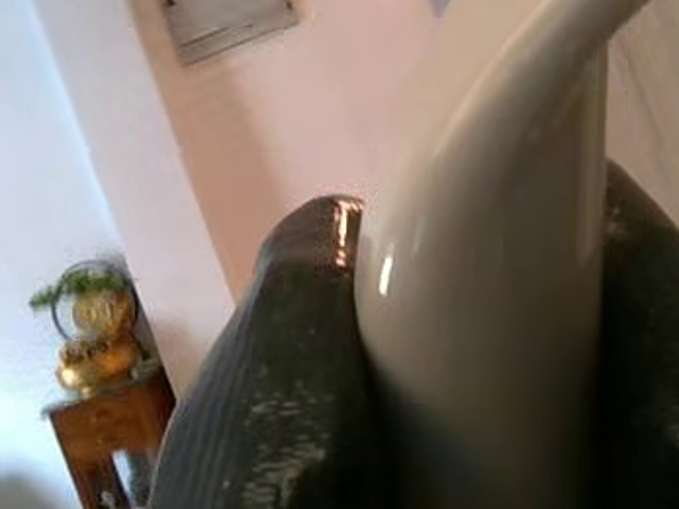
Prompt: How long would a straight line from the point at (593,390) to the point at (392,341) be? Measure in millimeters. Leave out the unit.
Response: 17

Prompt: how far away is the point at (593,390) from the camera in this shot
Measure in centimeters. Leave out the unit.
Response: 6.3

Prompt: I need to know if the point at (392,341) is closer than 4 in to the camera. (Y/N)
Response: Y

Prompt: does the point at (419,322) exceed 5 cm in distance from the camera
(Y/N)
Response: Y

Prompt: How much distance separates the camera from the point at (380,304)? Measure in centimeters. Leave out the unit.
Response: 6.3

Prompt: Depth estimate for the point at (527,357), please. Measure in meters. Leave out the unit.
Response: 0.061

